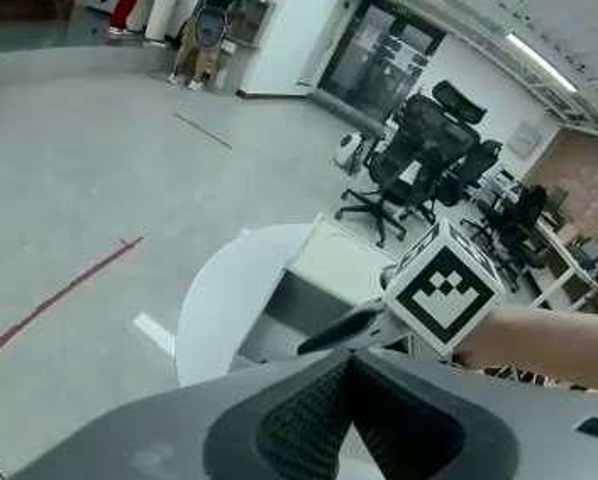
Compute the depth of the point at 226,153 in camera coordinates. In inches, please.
Close to 75.8in.
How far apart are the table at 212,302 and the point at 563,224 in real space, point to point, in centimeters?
The distance is about 407.5cm.
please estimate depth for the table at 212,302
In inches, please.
Roughly 12.4in.
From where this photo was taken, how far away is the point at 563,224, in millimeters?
Close to 2292mm.
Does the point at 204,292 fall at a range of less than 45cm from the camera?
yes
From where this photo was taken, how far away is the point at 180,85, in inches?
Maybe 104.3in.
